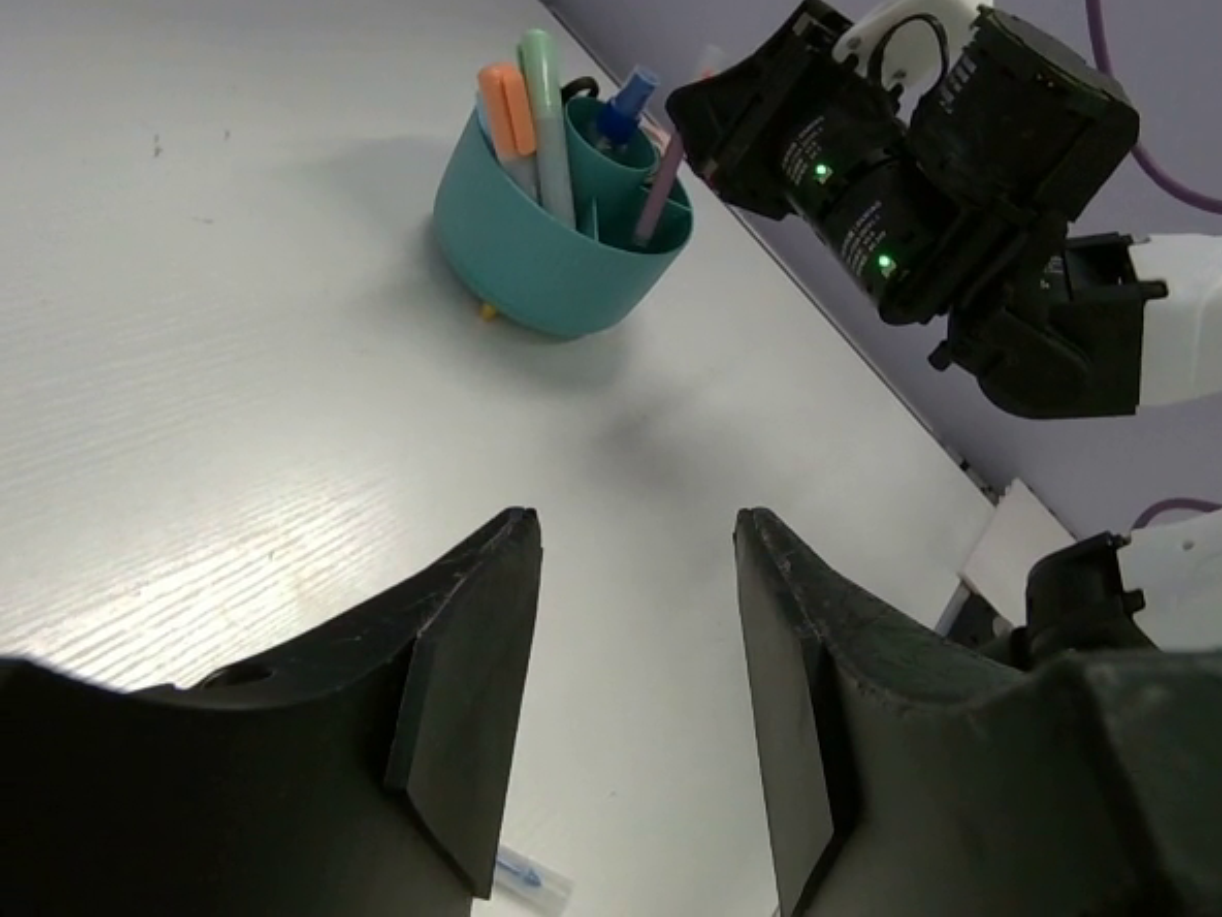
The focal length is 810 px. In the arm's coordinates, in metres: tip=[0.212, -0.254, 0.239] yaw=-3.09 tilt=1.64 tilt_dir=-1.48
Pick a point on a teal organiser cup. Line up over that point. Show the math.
Teal organiser cup: pixel (562, 281)
Going straight down, the gripper lands at: (320, 851)
Error right in the picture ≈ 0.036 m
Error up in the picture ≈ 0.290 m
Picture right, in the arm's axes = (cos(yaw), sin(yaw)) = (cos(-3.09), sin(-3.09)) = (-0.999, -0.052)
Picture up, in the arm's axes = (-sin(yaw), cos(yaw)) = (0.052, -0.999)
Move = error right * picture right + error up * picture up = 0.036 * (-0.999, -0.052) + 0.290 * (0.052, -0.999) = (-0.021, -0.292) m
Target = tip + move = (0.212, -0.254) + (-0.021, -0.292) = (0.191, -0.546) m
Distance to move = sqrt((-0.021)^2 + (-0.292)^2) = 0.293 m
Lined up before the move (within 0.02 m)? 0.293 >= 0.02, so no
